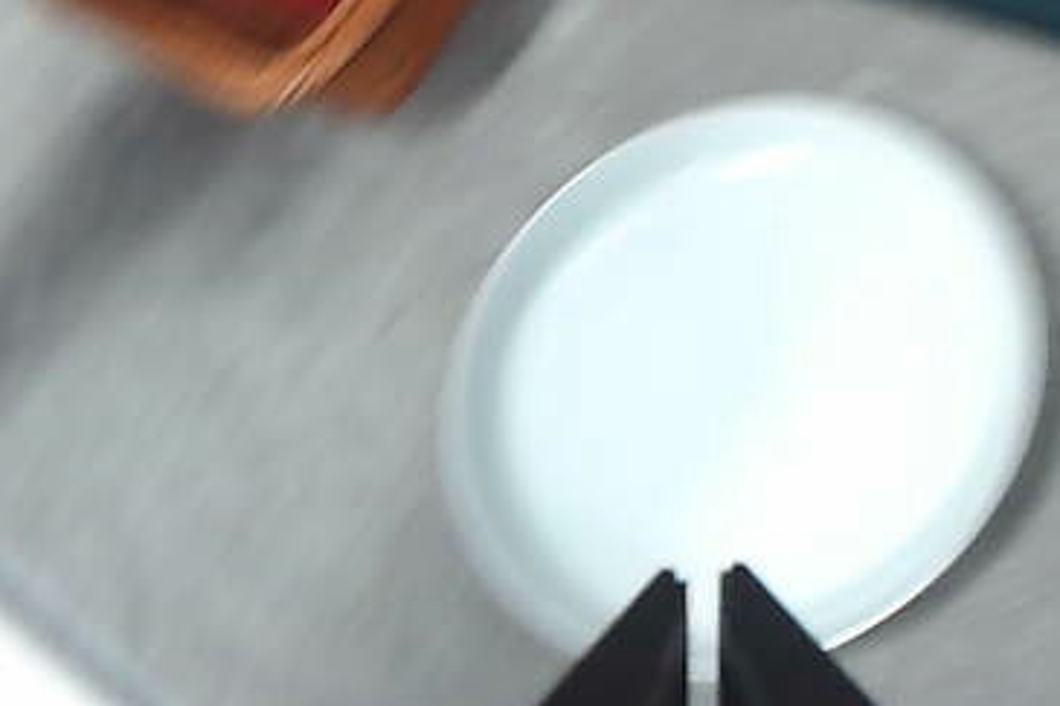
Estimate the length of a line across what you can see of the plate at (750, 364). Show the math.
True size ≈ 19.1 cm
Opposite edges: (445, 383), (1046, 363)
Apparent size = √((1046 - 445)² + (383 - 363)²) = 601 px
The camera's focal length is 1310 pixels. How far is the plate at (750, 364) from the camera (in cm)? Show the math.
Depth = focal length × true size / apparent size = 1310 × 19.1 / 601 = 41.6 cm
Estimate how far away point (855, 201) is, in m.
0.417
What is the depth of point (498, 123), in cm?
49.6
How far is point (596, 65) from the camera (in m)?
0.490
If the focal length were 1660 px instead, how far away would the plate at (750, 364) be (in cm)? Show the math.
Depth = focal length × true size / apparent size = 1660 × 19.1 / 601 = 52.8 cm
